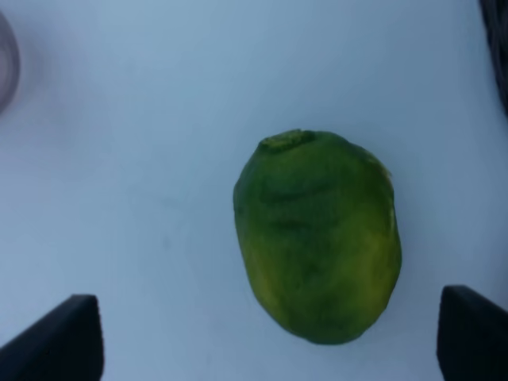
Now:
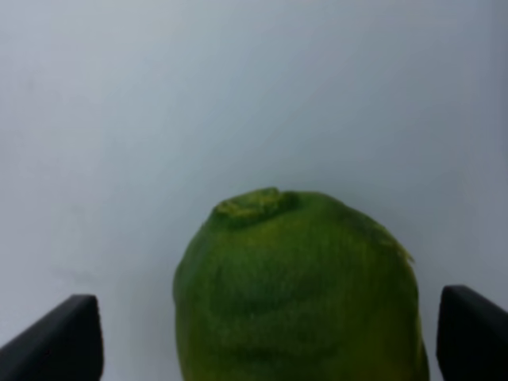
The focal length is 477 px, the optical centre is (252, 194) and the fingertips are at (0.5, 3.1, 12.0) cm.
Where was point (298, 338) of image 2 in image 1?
[313, 215]
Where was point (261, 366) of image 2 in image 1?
[291, 232]
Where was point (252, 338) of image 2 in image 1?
[285, 214]
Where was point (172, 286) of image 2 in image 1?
[233, 196]
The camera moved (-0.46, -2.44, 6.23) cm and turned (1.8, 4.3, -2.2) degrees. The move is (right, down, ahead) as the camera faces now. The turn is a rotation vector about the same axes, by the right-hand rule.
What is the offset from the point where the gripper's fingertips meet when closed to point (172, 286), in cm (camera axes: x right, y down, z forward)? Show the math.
In image 1: (233, 196)
Lens distortion: small
Without the rotation = (233, 196) rotated by (-1.8, -4.3, 2.2) degrees = (197, 210)
Shift in y = 210 - 286 = -76 px
Pixels from centre = 210 - 194 = 16 px
Depth = (focal length × move down - pixels from centre × move ahead) / shift = (477 × (-2.44) - 16 × 6.23) / (-76) = (-1163.88 - 99.68) / (-76) = -1263.56 / (-76) = 16.6 cm
Right of the camera = (x - centre x) × depth / focal length = (172 - 252) × 16.6 / 477 = -2.8 cm
Down from the camera = (y - centre y) × depth / focal length = (286 - 194) × 16.6 / 477 = 3.2 cm
From the fingertips = (right, down, depth) - fingertips = (-2.8, 3.2, 16.6) - (0.5, 3.1, 12.0) = (-3.3, 0.1, 4.6) cm
Between the fingers? no
